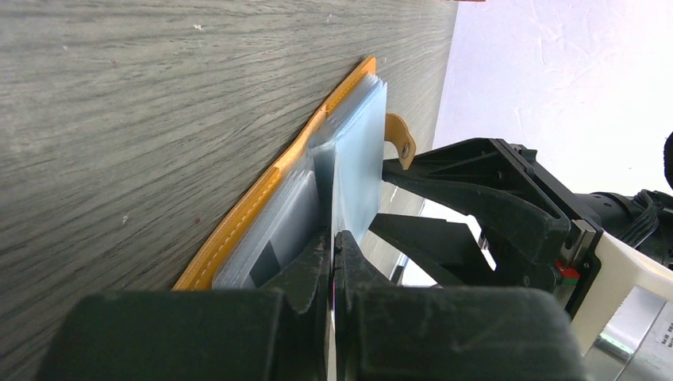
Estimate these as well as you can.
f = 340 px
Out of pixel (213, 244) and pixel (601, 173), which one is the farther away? pixel (601, 173)
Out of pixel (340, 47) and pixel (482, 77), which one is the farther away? pixel (482, 77)
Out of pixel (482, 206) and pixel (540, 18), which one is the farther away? pixel (540, 18)
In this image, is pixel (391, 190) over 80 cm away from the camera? no
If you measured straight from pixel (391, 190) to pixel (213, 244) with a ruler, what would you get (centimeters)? 26.4 cm
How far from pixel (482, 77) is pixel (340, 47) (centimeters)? 48.0 cm
